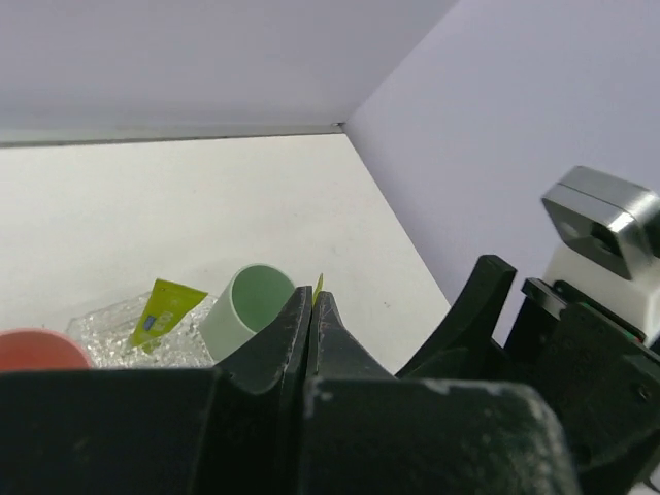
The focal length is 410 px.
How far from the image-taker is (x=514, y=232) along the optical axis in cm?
78.6

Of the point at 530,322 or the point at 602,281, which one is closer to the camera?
the point at 602,281

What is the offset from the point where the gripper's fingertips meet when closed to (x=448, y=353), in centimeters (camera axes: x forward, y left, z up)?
(7.6, -7.2, -3.9)

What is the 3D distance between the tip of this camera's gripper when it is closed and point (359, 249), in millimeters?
632

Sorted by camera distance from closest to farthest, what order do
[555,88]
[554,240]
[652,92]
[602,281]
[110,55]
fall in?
1. [602,281]
2. [110,55]
3. [652,92]
4. [555,88]
5. [554,240]

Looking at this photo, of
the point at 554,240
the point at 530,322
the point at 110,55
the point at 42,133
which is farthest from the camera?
the point at 554,240

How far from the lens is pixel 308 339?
0.10 metres

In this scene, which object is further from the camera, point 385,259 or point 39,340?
point 385,259

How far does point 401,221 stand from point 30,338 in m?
0.77

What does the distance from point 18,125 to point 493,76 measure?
75.8 cm

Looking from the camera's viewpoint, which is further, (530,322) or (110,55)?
(110,55)

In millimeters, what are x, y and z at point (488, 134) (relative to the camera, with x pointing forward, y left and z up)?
(777, -309, 226)

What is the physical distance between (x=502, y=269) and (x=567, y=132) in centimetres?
61.0

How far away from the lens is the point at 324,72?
2.453 ft

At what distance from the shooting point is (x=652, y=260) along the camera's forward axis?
0.17 m

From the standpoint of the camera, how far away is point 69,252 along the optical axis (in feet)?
1.51

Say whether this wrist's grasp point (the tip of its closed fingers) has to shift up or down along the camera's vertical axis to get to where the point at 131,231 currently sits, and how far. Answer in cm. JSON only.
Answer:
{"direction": "up", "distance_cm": 4.4}

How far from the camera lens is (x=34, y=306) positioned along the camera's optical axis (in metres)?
0.42

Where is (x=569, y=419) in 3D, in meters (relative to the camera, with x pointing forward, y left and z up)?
(0.170, -0.103, -0.071)

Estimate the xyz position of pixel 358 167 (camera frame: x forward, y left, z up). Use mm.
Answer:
(908, -68, 189)

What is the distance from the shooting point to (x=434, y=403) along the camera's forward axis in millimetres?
32

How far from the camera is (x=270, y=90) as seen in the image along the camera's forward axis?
2.346ft

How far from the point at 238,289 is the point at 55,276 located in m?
0.20

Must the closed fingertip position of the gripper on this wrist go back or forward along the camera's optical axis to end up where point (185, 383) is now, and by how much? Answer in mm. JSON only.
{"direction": "back", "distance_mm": 117}

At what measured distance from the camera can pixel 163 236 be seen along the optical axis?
0.54 m

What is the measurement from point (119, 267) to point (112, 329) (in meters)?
0.08

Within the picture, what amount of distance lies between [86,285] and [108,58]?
274 mm
